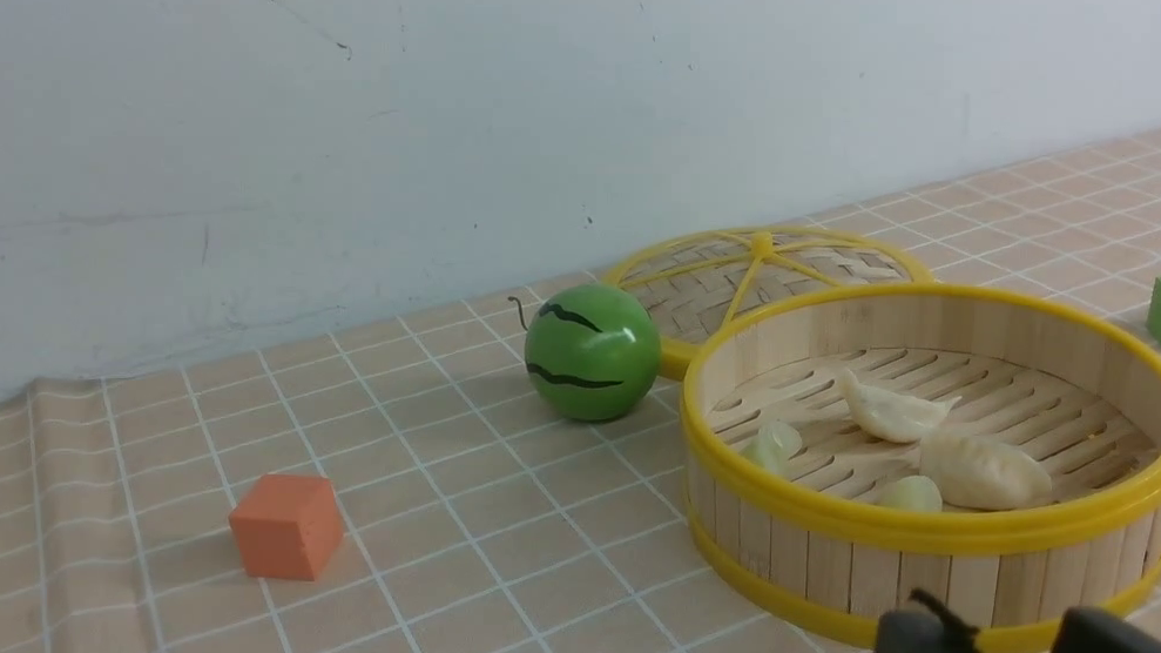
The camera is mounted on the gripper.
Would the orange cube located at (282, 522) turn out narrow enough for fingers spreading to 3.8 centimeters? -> No.
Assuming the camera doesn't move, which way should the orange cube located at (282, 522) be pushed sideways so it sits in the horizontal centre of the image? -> Right.
